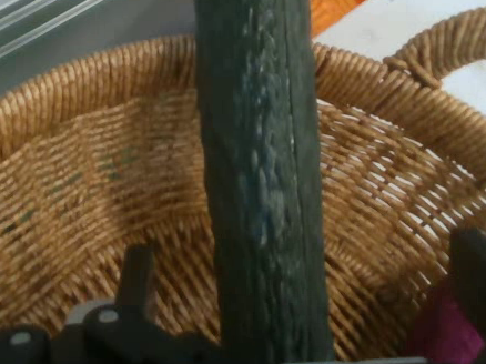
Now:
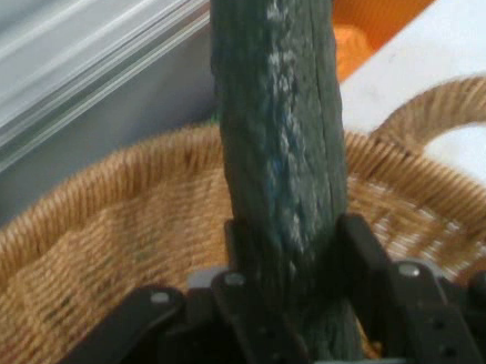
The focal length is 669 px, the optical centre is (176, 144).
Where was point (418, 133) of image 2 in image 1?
[440, 62]
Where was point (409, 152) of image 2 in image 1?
[427, 83]
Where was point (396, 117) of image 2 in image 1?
[417, 42]
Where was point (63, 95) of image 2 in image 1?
[34, 7]
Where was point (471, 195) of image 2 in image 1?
out of view
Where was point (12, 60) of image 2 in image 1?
out of view
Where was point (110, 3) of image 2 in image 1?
out of view
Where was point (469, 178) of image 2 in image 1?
out of view
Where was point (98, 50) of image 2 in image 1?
out of view
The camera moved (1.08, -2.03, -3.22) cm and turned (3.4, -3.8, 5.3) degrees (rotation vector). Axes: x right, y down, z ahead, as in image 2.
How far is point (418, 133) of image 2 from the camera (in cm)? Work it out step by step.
Match in image 1: (440, 62)
Lens distortion: small
Without the rotation = (440, 62) rotated by (-3.4, 3.8, -5.3) degrees = (484, 74)
Disparity in x = 484 - 418 = 66 px
Pixels from centre = 484 - 176 = 308 px
Depth = (focal length · move right - pixels from centre · move ahead) / disparity = (669 · 1.08 - 308 · (-3.22)) / 66 = (722.52 - (-991.76)) / 66 = 1714.28 / 66 = 26.0 cm
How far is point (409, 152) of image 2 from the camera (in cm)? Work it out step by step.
Match in image 1: (427, 83)
Lens distortion: small
Without the rotation = (427, 83) rotated by (-3.4, 3.8, -5.3) degrees = (472, 96)
Disparity in x = 472 - 409 = 63 px
Pixels from centre = 472 - 176 = 296 px
Depth = (focal length · move right - pixels from centre · move ahead) / disparity = (669 · 1.08 - 296 · (-3.22)) / 63 = (722.52 - (-953.12)) / 63 = 1675.64 / 63 = 26.6 cm
